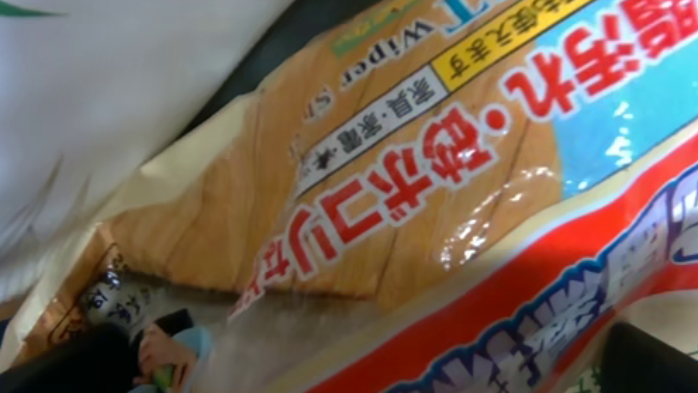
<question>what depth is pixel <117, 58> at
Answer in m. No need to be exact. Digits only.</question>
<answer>0.07</answer>
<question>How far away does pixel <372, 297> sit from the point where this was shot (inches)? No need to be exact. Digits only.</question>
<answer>3</answer>
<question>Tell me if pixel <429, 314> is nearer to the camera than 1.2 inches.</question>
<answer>No</answer>
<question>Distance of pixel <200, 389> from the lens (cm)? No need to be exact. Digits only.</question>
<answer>8</answer>
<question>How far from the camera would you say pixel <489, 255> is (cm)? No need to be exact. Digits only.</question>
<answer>6</answer>
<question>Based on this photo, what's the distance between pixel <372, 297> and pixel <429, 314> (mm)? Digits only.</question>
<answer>9</answer>
